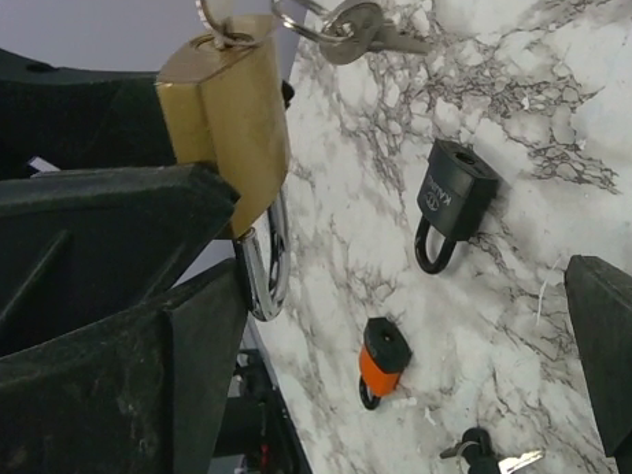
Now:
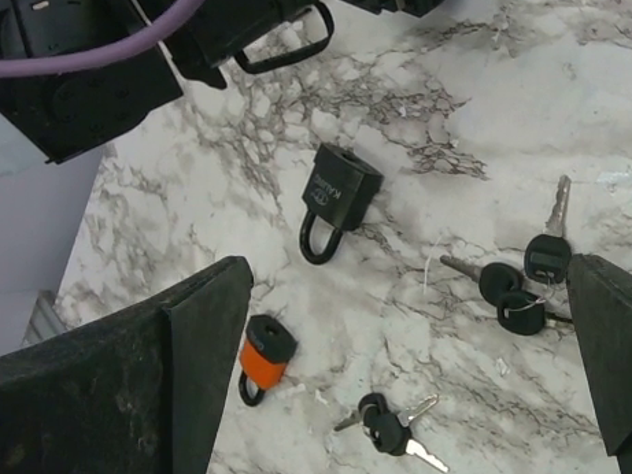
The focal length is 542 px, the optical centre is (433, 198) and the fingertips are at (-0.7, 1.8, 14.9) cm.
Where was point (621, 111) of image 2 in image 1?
out of view
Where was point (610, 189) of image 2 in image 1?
out of view
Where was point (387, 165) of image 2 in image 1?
[506, 166]
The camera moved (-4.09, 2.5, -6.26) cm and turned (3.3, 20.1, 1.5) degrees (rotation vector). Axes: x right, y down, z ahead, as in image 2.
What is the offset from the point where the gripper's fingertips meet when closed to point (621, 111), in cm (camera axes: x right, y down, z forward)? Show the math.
Match in image 1: out of view, so can't triangulate
Estimated depth ≈ 30.3 cm
Right of the camera = (x - centre x) × depth / focal length = (621 - 433) × 30.3 / 542 = 10.5 cm
Down from the camera = (y - centre y) × depth / focal length = (111 - 198) × 30.3 / 542 = -4.9 cm
From the fingertips = (right, down, depth) - fingertips = (10.5, -4.9, 30.3) - (-0.7, 1.8, 14.9) = (11.2, -6.7, 15.4) cm
Between the fingers? no
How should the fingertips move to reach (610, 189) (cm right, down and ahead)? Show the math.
Match in image 1: out of view, so can't triangulate
Estimated depth ≈ 30.0 cm
Right of the camera = (x - centre x) × depth / focal length = (610 - 433) × 30.0 / 542 = 9.8 cm
Down from the camera = (y - centre y) × depth / focal length = (189 - 198) × 30.0 / 542 = -0.5 cm
From the fingertips = (right, down, depth) - fingertips = (9.8, -0.5, 30.0) - (-0.7, 1.8, 14.9) = (10.5, -2.3, 15.1) cm
Between the fingers? no
